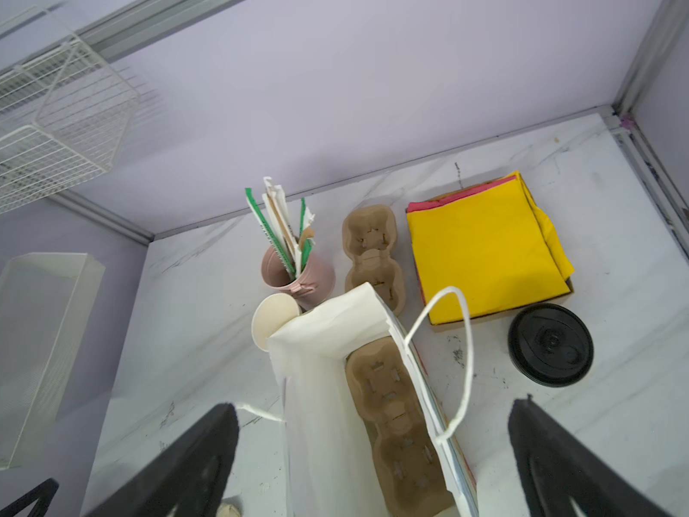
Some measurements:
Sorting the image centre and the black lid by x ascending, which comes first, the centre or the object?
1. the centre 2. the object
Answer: 1
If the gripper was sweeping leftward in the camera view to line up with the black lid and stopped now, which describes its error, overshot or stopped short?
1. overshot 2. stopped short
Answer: 1
